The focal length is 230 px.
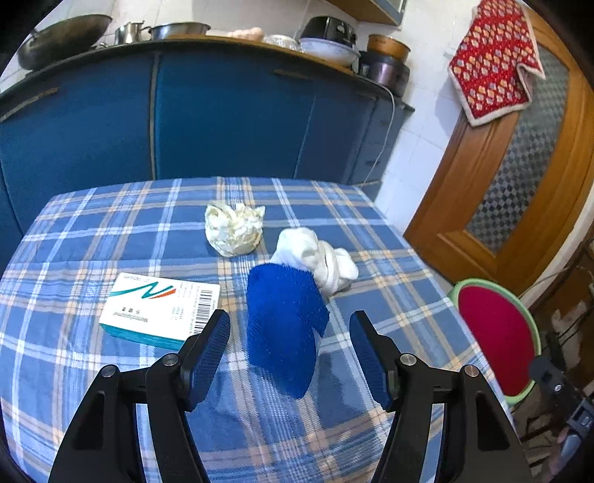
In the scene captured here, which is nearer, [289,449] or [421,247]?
[289,449]

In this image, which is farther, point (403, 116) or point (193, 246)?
point (403, 116)

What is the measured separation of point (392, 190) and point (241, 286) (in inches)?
53.24

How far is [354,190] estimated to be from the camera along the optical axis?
0.39 meters

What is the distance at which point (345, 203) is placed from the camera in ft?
1.13

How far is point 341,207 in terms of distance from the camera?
1.084ft

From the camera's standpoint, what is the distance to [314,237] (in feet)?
0.55

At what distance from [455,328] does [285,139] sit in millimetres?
650

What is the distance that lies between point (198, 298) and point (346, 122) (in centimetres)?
85.5

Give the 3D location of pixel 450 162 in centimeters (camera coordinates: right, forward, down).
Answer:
(81.9, 91.0, -47.2)

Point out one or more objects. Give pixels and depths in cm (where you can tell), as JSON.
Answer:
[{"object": "blue plaid tablecloth", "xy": [111, 230], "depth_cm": 20.2}, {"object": "white medicine box", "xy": [160, 308], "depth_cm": 13.8}, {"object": "wooden door", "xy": [520, 167]}, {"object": "crumpled cream paper ball", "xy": [233, 230], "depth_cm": 18.5}, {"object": "green-rimmed red bin", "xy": [498, 334]}, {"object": "white cloth wad", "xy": [319, 260], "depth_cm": 17.6}]

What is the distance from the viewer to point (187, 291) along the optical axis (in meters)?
0.15

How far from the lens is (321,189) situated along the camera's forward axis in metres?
0.36

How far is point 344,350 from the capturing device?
165 mm

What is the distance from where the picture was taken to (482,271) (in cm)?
95.8

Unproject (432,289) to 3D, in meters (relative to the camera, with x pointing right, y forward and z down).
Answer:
(0.168, 0.235, 0.043)

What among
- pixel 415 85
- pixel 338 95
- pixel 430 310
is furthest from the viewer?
pixel 415 85

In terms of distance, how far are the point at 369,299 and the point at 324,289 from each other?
0.191ft
